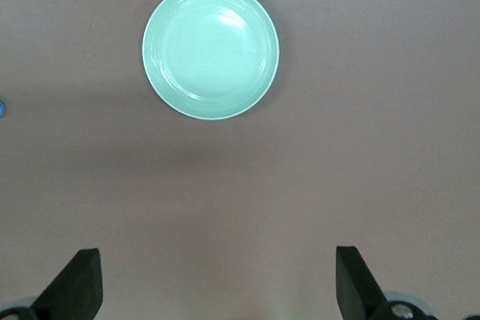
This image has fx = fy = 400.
For my lab report, what is the width of the pale green plate at (x=209, y=43), in meters? -> I'd say 0.197 m.
